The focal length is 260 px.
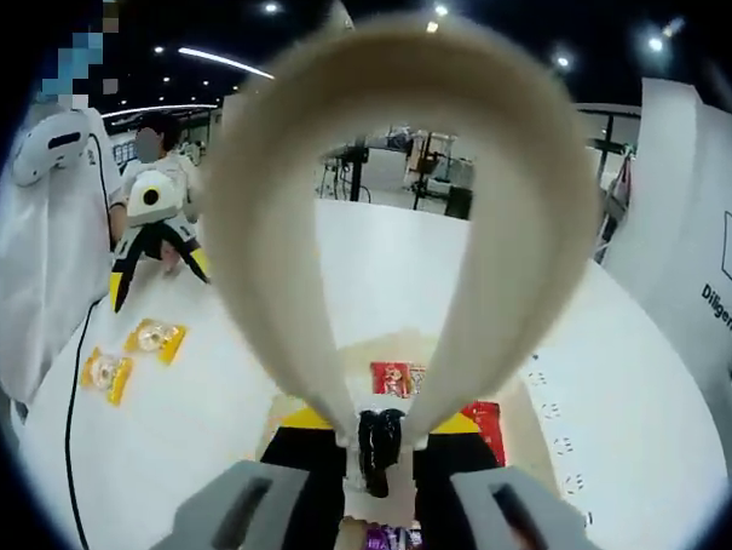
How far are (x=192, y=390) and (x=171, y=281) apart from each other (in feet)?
0.651

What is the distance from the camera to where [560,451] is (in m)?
0.135

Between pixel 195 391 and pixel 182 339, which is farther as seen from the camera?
pixel 182 339

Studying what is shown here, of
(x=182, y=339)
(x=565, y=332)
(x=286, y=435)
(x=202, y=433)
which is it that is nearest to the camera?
(x=286, y=435)

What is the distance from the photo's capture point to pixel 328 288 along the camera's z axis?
0.319m

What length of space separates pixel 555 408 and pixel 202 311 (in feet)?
1.311

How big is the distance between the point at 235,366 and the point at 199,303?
0.375 feet

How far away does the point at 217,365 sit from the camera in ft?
0.639

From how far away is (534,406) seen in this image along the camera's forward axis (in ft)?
0.502

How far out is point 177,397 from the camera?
155mm

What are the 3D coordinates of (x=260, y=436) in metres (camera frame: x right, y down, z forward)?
(-0.079, 0.117, 0.148)

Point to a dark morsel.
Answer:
(379, 446)

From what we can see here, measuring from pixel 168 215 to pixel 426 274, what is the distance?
0.394 metres

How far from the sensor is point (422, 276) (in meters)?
0.374

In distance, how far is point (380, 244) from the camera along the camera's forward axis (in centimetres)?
45.4

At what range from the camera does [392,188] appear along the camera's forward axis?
356.1cm

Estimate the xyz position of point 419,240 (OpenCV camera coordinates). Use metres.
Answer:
(0.105, -0.069, 0.494)

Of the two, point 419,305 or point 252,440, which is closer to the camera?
point 252,440
